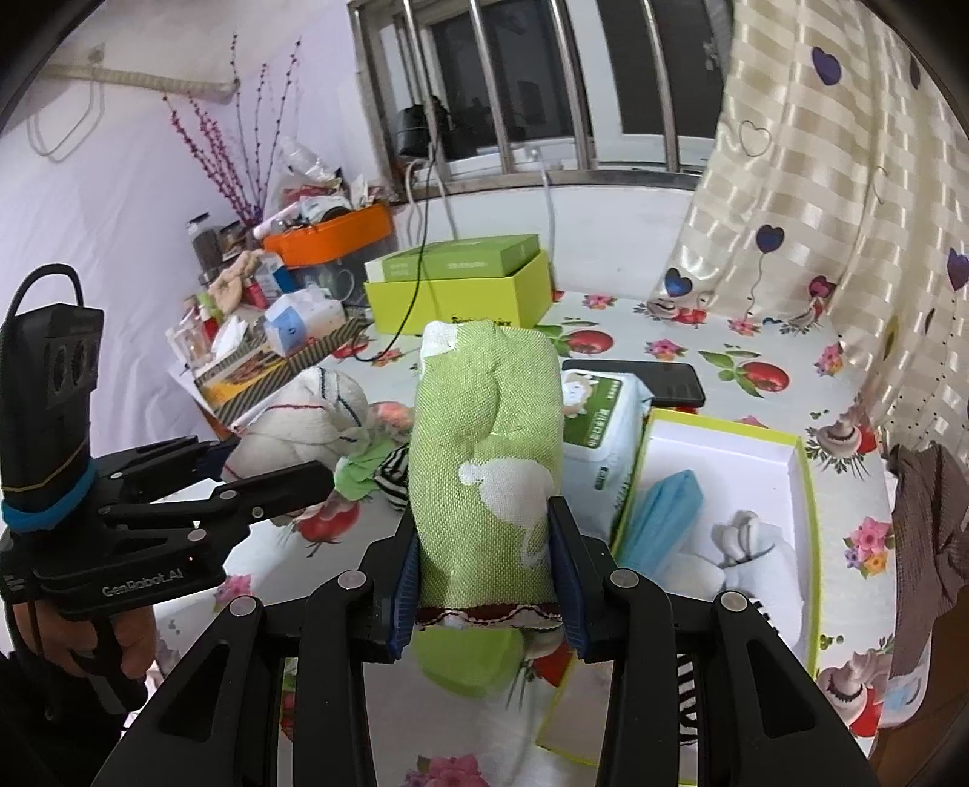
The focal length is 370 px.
left or right: which way does the green towel at (486, 441) go to reach the phone at (674, 384)? right
If the gripper picked up the green towel at (486, 441), would it bring it closer to the camera or farther from the camera to place it at the phone at (674, 384)? farther
Does the green towel at (486, 441) measure under 20 millimetres across? Yes or no? no
